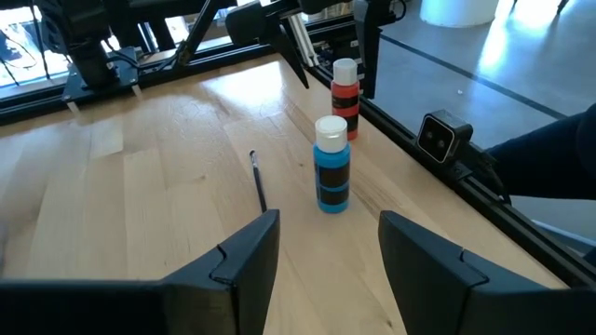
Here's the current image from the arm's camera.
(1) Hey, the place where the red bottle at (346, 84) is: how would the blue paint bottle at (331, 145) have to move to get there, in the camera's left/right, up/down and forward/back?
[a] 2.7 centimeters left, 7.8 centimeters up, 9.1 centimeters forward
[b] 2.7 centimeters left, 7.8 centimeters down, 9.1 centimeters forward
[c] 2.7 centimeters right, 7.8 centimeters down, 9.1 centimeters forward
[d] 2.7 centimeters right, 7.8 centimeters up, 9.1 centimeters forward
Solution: [d] 2.7 centimeters right, 7.8 centimeters up, 9.1 centimeters forward
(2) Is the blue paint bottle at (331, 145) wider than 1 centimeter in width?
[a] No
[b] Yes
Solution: [b] Yes
